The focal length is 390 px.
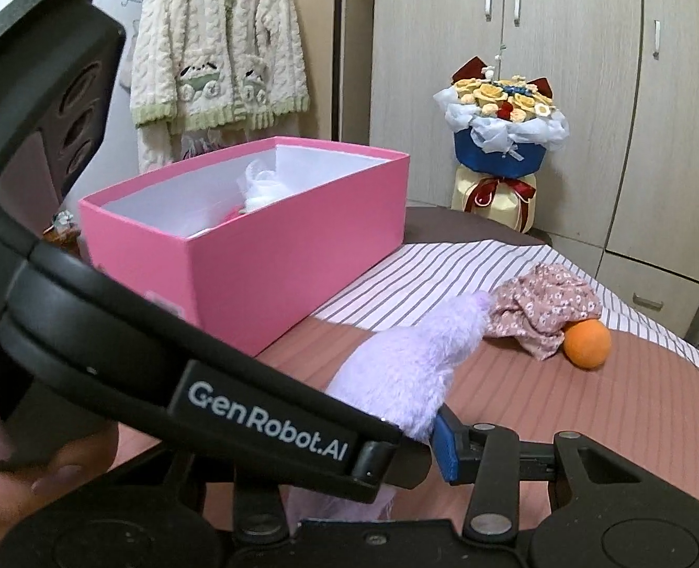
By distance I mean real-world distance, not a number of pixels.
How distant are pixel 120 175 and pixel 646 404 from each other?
1755 millimetres

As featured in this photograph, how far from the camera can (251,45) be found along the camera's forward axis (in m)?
1.00

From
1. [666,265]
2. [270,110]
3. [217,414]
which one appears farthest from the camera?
[270,110]

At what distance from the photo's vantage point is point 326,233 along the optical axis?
31.9 centimetres

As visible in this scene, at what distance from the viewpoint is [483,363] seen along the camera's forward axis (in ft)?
0.93

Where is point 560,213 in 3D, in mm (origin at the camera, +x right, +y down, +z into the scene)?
(546, -195, 905)

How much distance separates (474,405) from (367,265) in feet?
0.65

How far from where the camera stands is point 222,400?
0.201 feet

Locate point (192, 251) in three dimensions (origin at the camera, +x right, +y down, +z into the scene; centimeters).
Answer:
(-9.0, -2.0, 21.0)

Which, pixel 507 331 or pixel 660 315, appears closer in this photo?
pixel 507 331

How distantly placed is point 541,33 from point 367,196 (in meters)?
0.79

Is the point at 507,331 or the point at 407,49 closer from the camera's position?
the point at 507,331

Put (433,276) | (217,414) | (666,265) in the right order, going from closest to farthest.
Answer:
(217,414), (433,276), (666,265)

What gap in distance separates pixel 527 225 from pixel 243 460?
88.8 cm

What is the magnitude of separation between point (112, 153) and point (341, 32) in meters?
1.10

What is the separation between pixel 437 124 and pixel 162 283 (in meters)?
0.92

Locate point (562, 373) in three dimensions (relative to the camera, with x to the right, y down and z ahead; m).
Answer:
(0.168, 0.068, 0.270)

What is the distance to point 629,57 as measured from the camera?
2.081ft

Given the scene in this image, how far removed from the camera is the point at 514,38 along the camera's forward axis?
2.509 feet

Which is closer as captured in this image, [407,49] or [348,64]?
[407,49]

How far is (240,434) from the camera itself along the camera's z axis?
0.205 feet

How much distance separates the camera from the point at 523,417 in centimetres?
23.4

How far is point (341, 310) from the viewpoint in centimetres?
34.1
